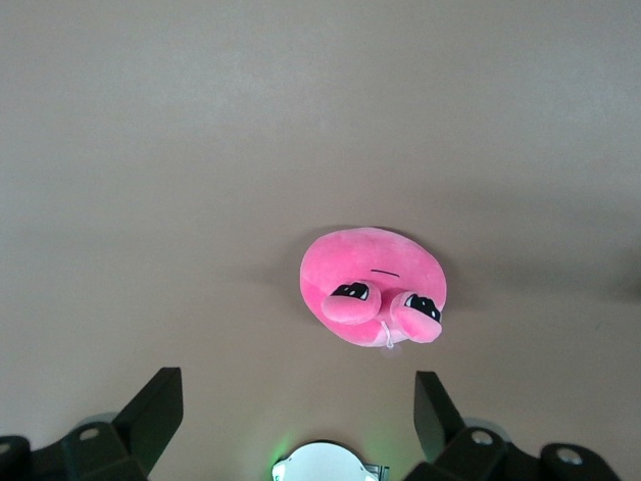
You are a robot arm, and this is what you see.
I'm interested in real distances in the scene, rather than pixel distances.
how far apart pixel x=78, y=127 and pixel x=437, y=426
about 63.0 cm
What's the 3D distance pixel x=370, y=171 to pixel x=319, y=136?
about 8.1 cm
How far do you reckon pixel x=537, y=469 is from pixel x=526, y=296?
about 50.8 cm
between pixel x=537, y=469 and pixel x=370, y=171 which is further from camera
pixel x=370, y=171
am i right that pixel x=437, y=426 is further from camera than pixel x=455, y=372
no
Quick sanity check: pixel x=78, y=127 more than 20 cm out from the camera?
yes
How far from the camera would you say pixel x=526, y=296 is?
about 54.8 cm
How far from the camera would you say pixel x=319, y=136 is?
about 52.8 cm
